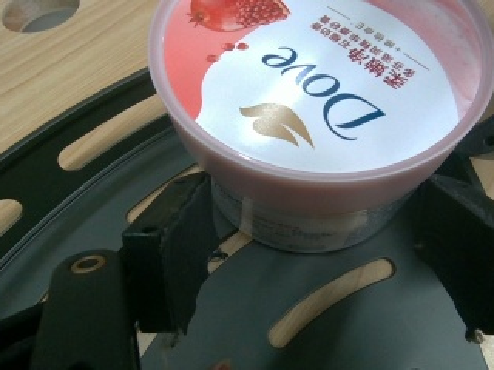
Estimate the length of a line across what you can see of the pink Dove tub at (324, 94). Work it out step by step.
Physical size ≈ 7.3 cm
Edge pixels: (175, 126), (471, 126)
Size in pixels = 471 − 175 = 296 px
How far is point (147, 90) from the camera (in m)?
0.143
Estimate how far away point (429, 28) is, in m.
0.098
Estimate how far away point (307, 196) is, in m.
0.082
